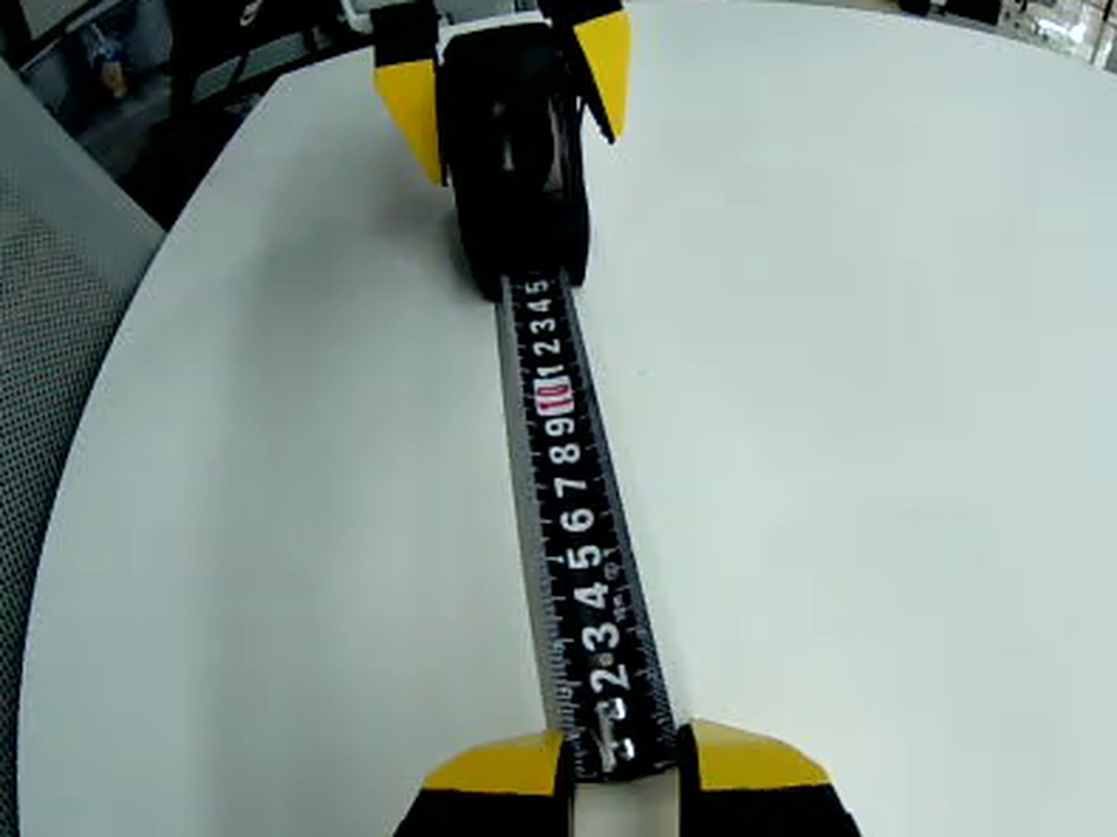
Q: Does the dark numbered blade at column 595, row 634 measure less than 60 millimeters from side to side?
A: yes
